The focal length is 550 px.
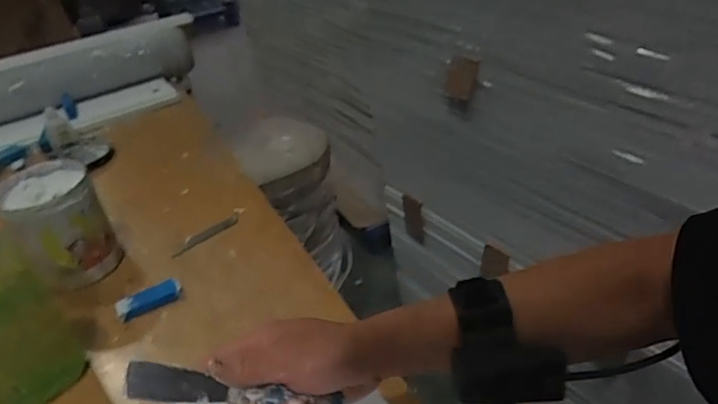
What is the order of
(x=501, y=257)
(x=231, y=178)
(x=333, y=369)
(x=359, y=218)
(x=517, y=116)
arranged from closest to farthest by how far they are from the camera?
1. (x=333, y=369)
2. (x=231, y=178)
3. (x=517, y=116)
4. (x=501, y=257)
5. (x=359, y=218)

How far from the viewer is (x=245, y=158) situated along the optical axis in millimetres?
1181

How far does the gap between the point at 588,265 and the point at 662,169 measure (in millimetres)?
455

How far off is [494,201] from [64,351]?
748 mm

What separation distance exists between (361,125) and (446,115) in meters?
0.72

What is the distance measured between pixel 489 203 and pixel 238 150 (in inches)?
20.76

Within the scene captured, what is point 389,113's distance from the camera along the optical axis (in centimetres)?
111.5

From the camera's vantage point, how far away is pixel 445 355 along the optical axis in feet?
1.20

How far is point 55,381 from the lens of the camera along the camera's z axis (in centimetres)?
51.6

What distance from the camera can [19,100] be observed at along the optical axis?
3.385ft

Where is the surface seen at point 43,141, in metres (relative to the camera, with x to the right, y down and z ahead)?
(-0.525, -0.100, 0.934)

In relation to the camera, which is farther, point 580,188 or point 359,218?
point 359,218

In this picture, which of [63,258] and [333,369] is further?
[63,258]

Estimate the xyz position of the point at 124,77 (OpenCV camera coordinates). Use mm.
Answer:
(-460, -242, 1103)

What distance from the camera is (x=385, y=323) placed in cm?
36.7

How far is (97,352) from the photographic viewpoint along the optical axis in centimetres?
56.1

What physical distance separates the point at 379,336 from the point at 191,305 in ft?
1.04

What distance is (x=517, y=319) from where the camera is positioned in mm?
360

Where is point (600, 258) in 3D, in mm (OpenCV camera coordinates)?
(161, 38, 366)

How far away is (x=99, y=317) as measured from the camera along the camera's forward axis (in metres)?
0.60

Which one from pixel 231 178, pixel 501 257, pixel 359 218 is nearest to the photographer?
pixel 231 178

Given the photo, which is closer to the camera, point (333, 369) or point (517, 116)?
point (333, 369)

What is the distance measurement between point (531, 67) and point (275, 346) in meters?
0.76
